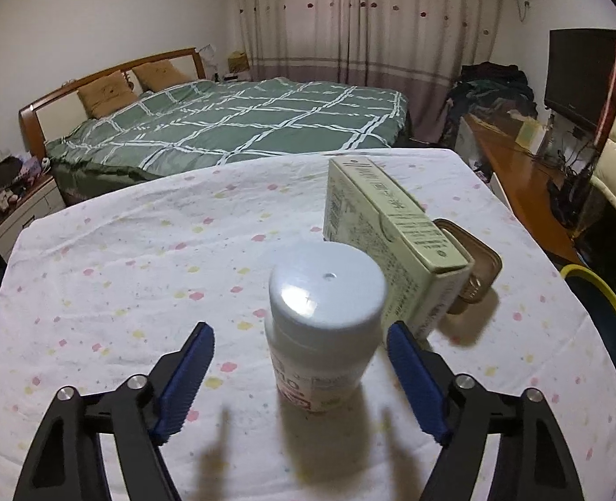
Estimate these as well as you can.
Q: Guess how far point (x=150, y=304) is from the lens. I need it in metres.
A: 0.173m.
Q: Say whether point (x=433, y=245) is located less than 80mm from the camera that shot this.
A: No.
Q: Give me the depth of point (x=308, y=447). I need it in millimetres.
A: 112mm.
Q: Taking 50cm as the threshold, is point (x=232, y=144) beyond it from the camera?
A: Yes.
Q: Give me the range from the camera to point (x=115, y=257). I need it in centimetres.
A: 20.5cm.
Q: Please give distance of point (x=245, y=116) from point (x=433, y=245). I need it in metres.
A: 1.294m.
